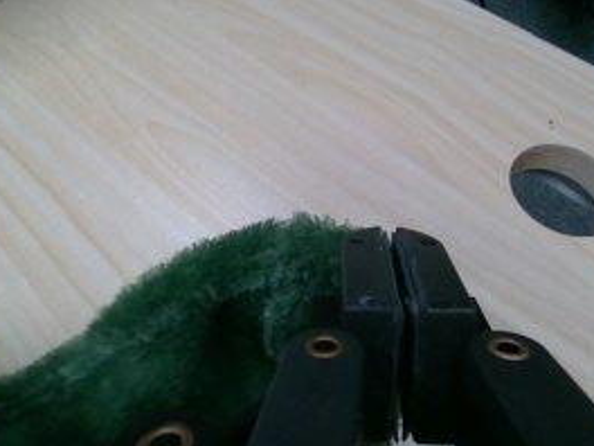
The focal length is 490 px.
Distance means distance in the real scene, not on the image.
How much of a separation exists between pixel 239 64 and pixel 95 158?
0.08 meters

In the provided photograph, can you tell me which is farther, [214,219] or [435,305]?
[214,219]

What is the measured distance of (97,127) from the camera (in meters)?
0.22

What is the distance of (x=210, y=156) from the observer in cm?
21.2

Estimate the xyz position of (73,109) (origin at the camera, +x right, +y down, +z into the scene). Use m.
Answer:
(-0.100, -0.051, 0.228)

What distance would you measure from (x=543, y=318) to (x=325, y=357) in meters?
0.13

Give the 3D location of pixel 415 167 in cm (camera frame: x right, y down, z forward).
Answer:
(5.1, -2.4, 20.6)

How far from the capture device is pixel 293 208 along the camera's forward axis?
19.7 centimetres

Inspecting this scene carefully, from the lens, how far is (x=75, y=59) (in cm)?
24.6

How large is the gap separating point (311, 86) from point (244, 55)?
4.0cm

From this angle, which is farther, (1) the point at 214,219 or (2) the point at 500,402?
(1) the point at 214,219

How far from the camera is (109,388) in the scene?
116 millimetres

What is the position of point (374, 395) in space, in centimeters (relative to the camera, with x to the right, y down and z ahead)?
(1.3, 2.8, 7.7)

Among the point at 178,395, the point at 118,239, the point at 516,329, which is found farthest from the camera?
the point at 118,239

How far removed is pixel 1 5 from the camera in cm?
26.9

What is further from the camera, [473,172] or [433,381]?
[473,172]

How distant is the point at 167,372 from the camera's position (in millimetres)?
117

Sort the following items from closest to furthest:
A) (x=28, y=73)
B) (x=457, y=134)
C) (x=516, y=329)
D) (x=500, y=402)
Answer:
(x=500, y=402)
(x=516, y=329)
(x=457, y=134)
(x=28, y=73)

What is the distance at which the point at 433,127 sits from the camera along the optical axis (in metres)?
0.22

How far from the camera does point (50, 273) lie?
0.18 m

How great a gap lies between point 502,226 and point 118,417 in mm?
151

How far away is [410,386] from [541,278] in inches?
4.88

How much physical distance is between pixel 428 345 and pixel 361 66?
0.19 meters
